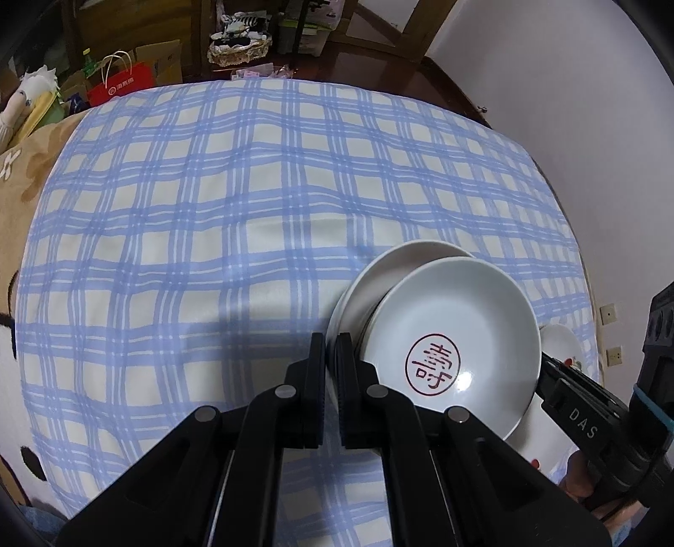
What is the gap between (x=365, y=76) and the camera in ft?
3.803

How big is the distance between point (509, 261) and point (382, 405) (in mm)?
274

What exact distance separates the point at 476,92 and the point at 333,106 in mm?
1580

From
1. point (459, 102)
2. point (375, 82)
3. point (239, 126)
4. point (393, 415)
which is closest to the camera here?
point (393, 415)

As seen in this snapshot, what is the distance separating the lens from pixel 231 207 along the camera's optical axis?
0.200m

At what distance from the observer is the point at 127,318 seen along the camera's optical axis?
0.147 m

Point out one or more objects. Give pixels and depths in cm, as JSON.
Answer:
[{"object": "bowl", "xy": [455, 320], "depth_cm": 15.2}, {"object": "white plate", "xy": [379, 274], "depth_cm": 13.9}, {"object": "checked counter", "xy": [211, 211], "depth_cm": 19.8}]

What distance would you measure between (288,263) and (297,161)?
101 millimetres

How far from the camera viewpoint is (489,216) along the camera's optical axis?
27.7 cm

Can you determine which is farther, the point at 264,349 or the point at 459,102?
the point at 459,102

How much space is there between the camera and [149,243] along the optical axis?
17.7 cm

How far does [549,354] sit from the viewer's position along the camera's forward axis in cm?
21.4

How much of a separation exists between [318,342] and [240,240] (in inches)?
4.68

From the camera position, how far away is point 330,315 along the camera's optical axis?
190 mm

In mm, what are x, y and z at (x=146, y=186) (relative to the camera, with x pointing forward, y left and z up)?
(190, 179, 84)

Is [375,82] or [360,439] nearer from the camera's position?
[360,439]

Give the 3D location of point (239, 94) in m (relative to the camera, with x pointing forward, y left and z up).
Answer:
(0.240, 0.112, 0.214)

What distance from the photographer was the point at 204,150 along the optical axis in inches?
8.42
